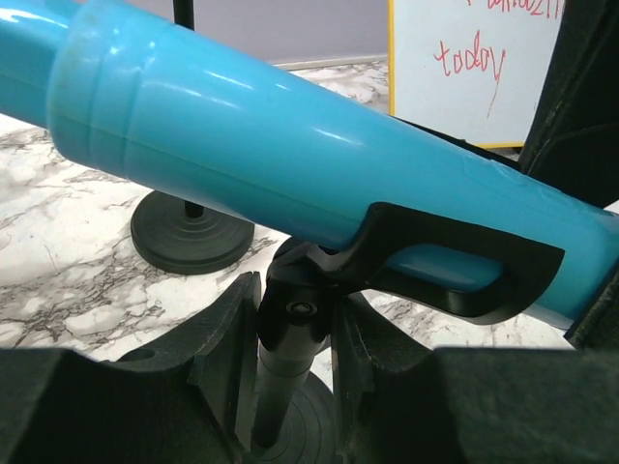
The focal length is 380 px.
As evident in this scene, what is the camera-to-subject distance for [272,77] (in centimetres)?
7.7

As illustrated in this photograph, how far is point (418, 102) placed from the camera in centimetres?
48.5

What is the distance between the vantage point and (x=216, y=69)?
0.073 m

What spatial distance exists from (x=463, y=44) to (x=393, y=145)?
20.06 inches

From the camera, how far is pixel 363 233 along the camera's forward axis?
0.265 ft

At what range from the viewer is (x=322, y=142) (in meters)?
0.074

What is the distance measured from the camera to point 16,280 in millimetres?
295

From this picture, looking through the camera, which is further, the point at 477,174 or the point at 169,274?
the point at 169,274

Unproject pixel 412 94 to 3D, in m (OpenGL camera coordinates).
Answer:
(0.127, 0.181, -0.480)

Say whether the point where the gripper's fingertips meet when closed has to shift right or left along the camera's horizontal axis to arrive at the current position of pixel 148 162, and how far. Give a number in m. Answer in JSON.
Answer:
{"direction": "left", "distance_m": 0.026}

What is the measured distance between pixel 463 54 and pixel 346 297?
0.501 meters

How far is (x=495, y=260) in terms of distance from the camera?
0.088m

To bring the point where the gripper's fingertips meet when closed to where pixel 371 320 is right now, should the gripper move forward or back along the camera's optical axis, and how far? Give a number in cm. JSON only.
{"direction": "back", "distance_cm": 5.3}

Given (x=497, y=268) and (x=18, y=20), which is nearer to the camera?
(x=18, y=20)

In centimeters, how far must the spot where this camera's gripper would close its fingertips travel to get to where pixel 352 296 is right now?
4.1

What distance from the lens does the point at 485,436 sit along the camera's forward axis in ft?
0.098

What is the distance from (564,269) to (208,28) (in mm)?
612

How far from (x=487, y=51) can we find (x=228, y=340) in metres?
0.567

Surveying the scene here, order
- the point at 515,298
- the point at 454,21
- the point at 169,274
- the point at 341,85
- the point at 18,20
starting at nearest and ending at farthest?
the point at 18,20
the point at 515,298
the point at 169,274
the point at 454,21
the point at 341,85

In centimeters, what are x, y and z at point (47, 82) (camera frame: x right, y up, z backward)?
(-4.9, 2.8, -6.9)

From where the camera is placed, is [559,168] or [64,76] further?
[559,168]

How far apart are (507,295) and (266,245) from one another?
0.293m

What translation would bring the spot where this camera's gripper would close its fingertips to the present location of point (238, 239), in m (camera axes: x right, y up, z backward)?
(-0.061, 0.017, -0.199)

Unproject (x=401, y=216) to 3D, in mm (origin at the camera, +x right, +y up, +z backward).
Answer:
(18, 4, -77)

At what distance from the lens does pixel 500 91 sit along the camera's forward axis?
1.729ft

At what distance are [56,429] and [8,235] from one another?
1.242 feet

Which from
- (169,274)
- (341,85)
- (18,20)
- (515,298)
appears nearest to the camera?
(18,20)
